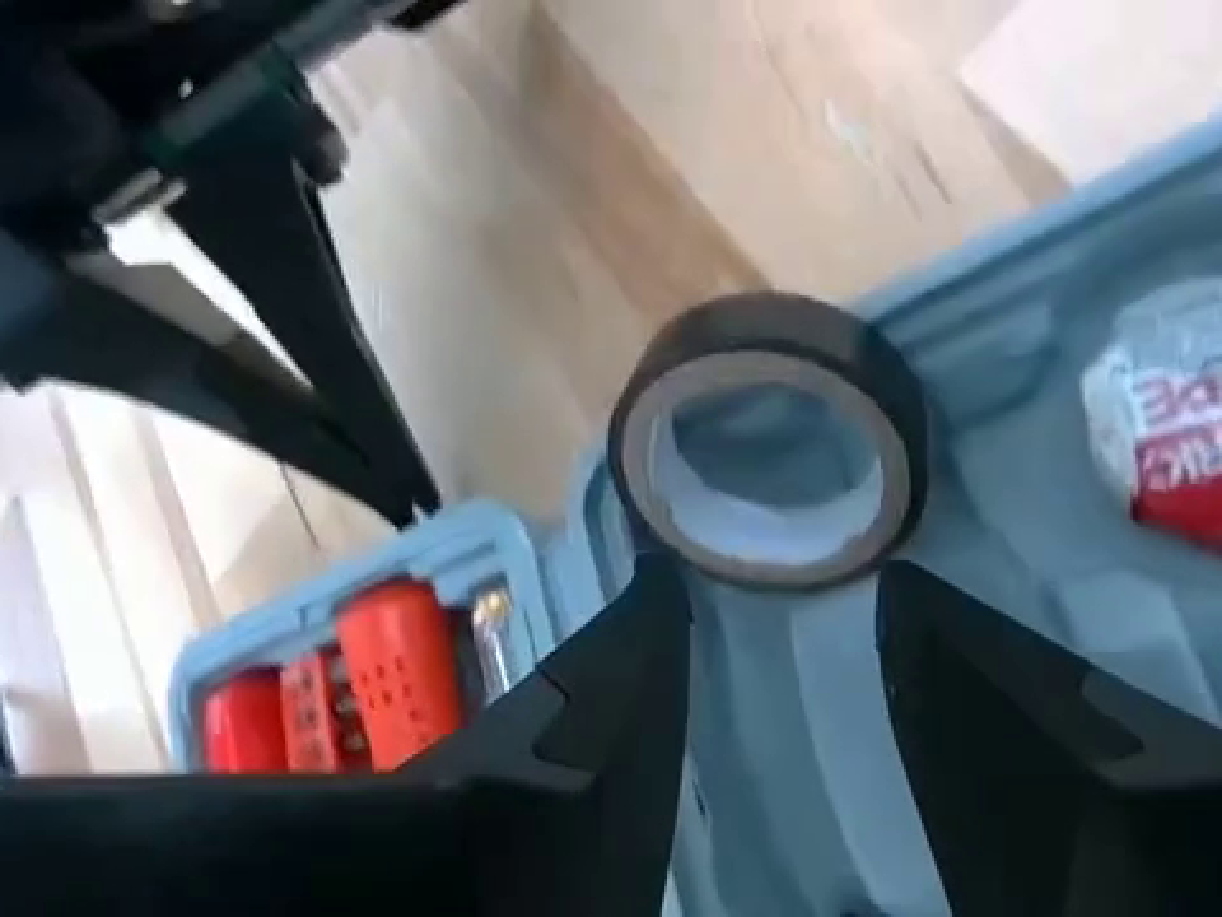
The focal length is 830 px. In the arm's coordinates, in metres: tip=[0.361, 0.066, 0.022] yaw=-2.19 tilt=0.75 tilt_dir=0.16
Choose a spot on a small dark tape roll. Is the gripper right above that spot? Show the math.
Small dark tape roll: at (767, 477)
Spot straight below the gripper: (828, 602)
Error right in the picture ~ -0.010 m
Error up in the picture ~ 0.019 m
Picture right, in the arm's axes = (cos(yaw), sin(yaw)) = (cos(-2.19), sin(-2.19)) = (-0.580, -0.814)
Picture up, in the arm's axes = (-sin(yaw), cos(yaw)) = (0.814, -0.580)
Move = error right * picture right + error up * picture up = -0.010 * (-0.580, -0.814) + 0.019 * (0.814, -0.580) = (0.021, -0.003) m
Target = tip + move = (0.361, 0.066) + (0.021, -0.003) = (0.382, 0.063) m
Length of the move = sqrt(0.021**2 + (-0.003)**2) = 0.021 m
Lined up (within 0.02 m)? 0.021 >= 0.02, so no
